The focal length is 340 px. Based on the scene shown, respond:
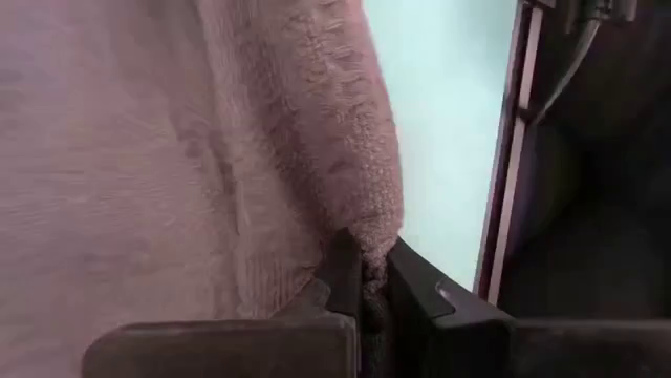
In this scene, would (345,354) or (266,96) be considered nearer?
(345,354)

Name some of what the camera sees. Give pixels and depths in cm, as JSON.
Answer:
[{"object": "towel", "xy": [369, 247], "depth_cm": 9.3}]

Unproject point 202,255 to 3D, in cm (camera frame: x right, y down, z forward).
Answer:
(-4.8, 2.2, 11.9)

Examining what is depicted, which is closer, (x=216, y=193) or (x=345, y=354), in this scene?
(x=345, y=354)

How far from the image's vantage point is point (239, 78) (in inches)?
4.34

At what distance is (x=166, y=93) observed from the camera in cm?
11.1

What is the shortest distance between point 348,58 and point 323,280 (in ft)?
0.208

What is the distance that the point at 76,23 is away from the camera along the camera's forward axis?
3.98 inches

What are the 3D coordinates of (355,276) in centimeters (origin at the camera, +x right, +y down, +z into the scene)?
(0.4, 1.9, 7.6)

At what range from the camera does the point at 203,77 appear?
11.2cm

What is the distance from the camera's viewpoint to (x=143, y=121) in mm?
111

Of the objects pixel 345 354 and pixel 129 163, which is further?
pixel 129 163

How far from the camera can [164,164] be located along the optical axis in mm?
114

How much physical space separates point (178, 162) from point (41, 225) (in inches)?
1.72

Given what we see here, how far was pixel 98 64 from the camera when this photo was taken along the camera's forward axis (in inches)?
4.12

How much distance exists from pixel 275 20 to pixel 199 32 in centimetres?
2.7

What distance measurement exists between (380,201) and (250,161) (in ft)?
0.156

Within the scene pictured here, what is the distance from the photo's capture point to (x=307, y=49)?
0.099m
